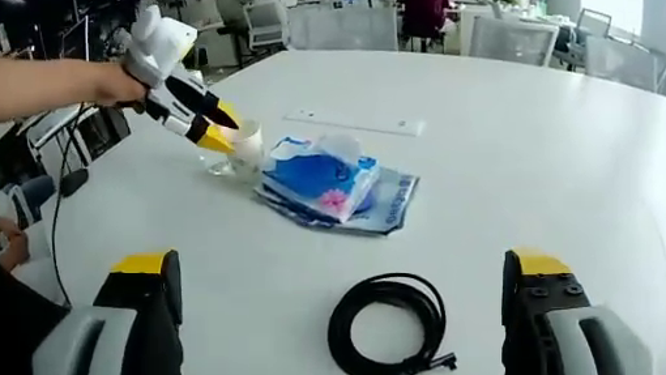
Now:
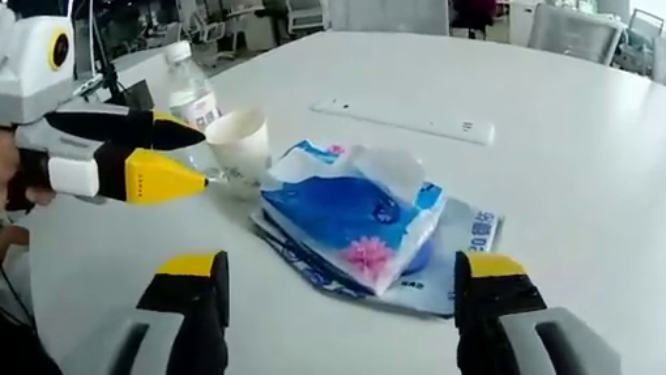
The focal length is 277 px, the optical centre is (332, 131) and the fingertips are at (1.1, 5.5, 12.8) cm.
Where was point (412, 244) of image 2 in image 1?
[358, 190]
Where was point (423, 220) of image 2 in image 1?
[363, 175]
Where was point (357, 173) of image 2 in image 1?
[323, 151]
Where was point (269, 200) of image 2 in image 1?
[269, 175]
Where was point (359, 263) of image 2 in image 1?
[329, 203]
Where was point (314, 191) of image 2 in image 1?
[297, 164]
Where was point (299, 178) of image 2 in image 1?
[288, 157]
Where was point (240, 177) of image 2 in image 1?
[245, 164]
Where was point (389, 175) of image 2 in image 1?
[342, 151]
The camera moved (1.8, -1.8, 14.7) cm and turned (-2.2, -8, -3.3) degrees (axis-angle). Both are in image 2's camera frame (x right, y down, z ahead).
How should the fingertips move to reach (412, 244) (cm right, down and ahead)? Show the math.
Same point in image 1: (358, 190)
Lens distortion: too large to triangulate
Depth ≈ 18.4 cm
Right of the camera ≈ 5.8 cm
Down from the camera ≈ 8.3 cm
From the fingertips = (right, down, depth) - fingertips = (5.8, 8.3, 18.4) - (1.1, 5.5, 12.8) = (4.7, 2.8, 5.6) cm
Would the fingertips close on that exact spot? no
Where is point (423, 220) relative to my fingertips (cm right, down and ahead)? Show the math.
Same point in image 1: (363, 175)
Lens distortion: too large to triangulate
Depth ≈ 18.4 cm
Right of the camera ≈ 6.5 cm
Down from the camera ≈ 6.4 cm
From the fingertips = (right, down, depth) - fingertips = (6.5, 6.4, 18.4) - (1.1, 5.5, 12.8) = (5.4, 0.9, 5.6) cm
Would the fingertips close on that exact spot? no
